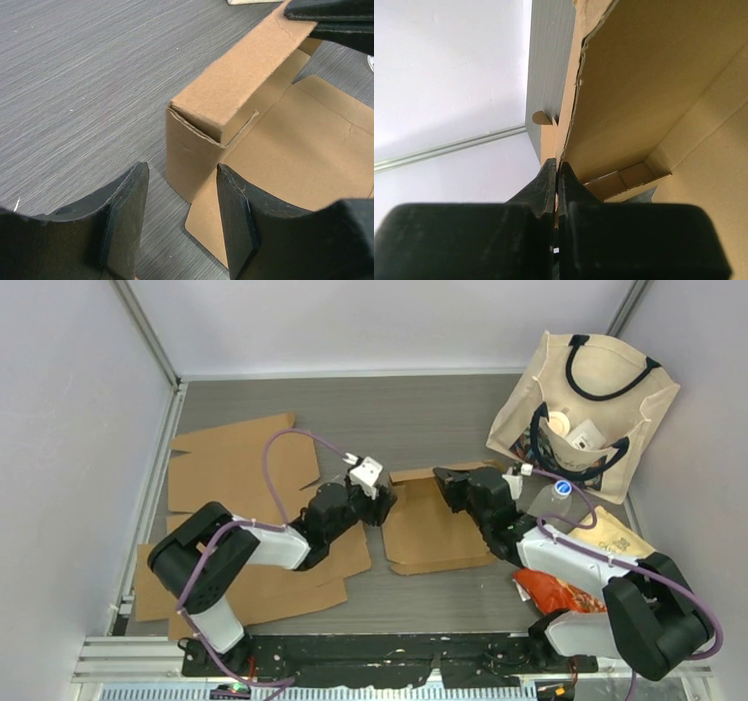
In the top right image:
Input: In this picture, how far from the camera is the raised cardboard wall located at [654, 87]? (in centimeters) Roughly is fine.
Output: 14 cm
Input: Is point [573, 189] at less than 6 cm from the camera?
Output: No
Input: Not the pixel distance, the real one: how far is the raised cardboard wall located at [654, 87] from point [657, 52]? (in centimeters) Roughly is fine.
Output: 3 cm
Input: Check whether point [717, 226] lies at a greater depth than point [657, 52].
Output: Yes
